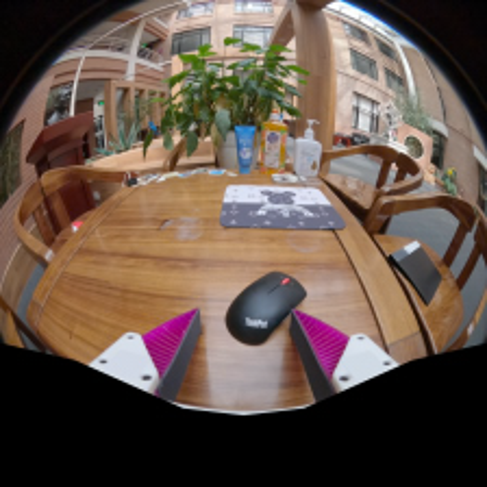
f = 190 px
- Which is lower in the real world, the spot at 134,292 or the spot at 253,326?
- the spot at 134,292
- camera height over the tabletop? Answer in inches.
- 7.5 inches
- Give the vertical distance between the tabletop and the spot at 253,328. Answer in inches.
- 0.8 inches
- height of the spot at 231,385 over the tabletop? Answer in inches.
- 0.0 inches
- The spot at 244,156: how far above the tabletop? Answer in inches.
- 2.3 inches
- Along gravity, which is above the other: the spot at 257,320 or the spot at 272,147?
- the spot at 272,147
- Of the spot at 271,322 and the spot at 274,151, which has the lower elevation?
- the spot at 271,322
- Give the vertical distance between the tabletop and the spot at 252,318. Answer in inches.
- 0.9 inches
